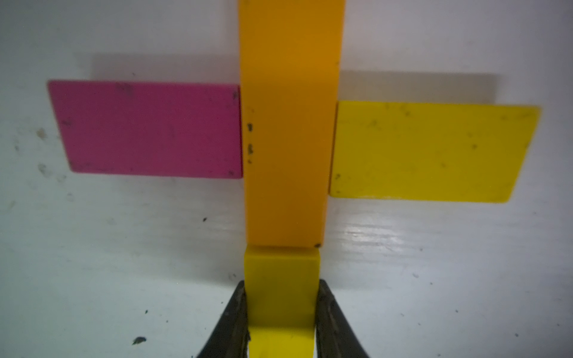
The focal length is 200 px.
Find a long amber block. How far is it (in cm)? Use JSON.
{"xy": [288, 124], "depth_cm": 6.3}
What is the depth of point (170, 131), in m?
0.07
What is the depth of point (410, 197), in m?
0.07
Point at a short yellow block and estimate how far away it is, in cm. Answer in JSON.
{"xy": [280, 272], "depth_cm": 7.7}
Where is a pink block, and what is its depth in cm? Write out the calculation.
Position in the image: (149, 129)
Opposite edges: (58, 127), (240, 131)
Span in pixels = sqrt((240 - 58)**2 + (131 - 127)**2) = 182 px
True span ~ 6.0 cm
Depth = focal length * true span / span in pixels = 200 * 6.0 / 182 = 6.6 cm
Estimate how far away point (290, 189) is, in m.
0.07
